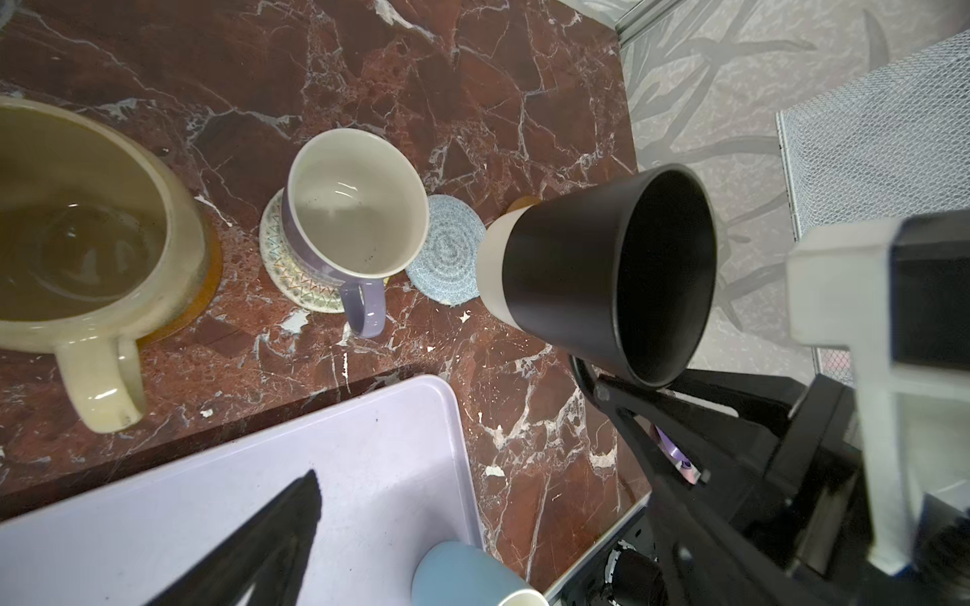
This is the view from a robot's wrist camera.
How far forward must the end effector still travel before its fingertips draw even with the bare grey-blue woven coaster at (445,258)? 10.3 inches.
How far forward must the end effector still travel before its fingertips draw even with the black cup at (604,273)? 2.0 inches.
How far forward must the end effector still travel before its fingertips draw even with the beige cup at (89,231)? 5.3 inches.
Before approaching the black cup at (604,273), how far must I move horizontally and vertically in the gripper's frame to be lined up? 1.7 inches to the right, then 1.6 inches up.
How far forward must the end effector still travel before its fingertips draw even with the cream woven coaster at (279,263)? 7.1 inches.
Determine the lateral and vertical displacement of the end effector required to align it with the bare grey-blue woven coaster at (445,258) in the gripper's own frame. 1.4 inches to the left, then 1.2 inches down.
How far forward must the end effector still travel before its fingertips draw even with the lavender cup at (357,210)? 9.1 inches.
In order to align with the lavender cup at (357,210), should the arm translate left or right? Left.
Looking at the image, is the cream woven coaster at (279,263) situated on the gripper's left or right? Left.
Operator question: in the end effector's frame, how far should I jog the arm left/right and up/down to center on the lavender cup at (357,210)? 4.2 inches to the left, then 0.9 inches up.
